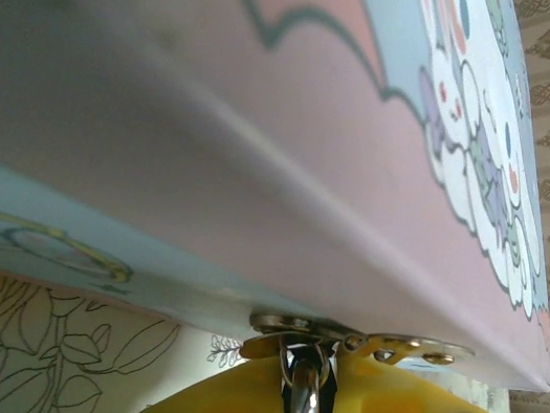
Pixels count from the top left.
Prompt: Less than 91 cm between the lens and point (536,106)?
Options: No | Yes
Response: Yes

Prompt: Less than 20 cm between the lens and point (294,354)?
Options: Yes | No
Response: Yes

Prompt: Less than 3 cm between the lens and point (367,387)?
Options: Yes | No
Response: No

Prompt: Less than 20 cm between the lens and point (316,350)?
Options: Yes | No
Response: Yes

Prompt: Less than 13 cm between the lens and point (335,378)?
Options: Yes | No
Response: Yes

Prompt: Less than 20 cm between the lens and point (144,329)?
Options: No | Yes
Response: Yes

